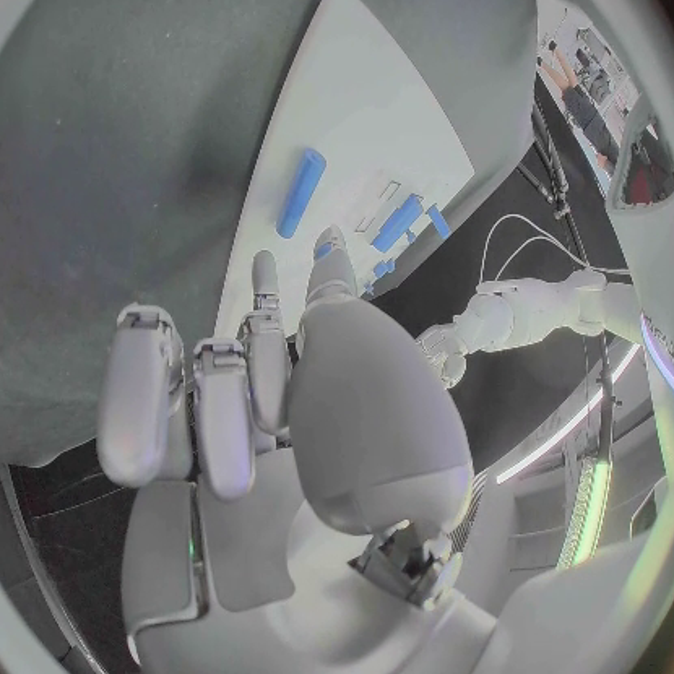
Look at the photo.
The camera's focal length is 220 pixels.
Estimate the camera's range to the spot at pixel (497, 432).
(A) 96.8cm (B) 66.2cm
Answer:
(A) 96.8cm
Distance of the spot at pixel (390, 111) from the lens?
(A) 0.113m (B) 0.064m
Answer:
(A) 0.113m
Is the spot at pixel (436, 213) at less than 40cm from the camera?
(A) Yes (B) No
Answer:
(A) Yes
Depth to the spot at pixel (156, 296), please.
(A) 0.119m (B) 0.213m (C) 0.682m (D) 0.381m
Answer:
(A) 0.119m
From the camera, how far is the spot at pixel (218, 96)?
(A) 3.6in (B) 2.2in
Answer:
(B) 2.2in
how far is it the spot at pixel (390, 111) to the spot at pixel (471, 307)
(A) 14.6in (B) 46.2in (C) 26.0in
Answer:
(A) 14.6in
